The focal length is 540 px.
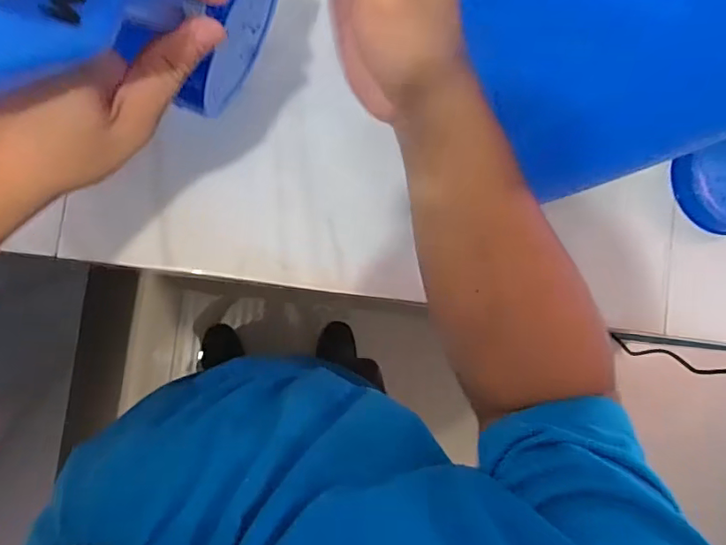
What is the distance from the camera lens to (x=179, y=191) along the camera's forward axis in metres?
0.499

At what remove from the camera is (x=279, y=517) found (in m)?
0.299

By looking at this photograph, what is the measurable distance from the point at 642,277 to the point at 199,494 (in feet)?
1.585

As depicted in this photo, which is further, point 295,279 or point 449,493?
point 295,279

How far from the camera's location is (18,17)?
0.552 ft

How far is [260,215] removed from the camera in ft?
1.700

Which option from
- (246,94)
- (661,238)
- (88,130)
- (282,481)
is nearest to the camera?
(88,130)

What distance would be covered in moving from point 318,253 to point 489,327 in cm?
23.4

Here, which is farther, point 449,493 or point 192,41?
point 449,493

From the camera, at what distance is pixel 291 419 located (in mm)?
393

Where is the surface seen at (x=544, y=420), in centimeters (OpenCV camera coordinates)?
(10.2, 8.3, 31.0)

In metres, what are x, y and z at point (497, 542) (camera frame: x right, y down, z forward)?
(0.061, 0.122, 0.249)

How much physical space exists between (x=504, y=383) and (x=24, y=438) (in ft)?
2.464

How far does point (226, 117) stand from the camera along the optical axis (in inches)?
19.72

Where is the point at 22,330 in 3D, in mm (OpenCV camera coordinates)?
(-475, 81, 757)

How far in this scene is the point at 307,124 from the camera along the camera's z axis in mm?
512

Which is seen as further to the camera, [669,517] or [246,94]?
[246,94]

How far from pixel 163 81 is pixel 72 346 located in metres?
0.805

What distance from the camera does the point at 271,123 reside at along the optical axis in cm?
51.1

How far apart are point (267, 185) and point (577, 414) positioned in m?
0.337

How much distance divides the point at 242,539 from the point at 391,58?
0.833 ft

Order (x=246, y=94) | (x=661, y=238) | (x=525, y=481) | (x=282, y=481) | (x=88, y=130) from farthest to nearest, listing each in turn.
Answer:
(x=661, y=238), (x=246, y=94), (x=282, y=481), (x=525, y=481), (x=88, y=130)

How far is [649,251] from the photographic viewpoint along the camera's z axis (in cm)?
57.2
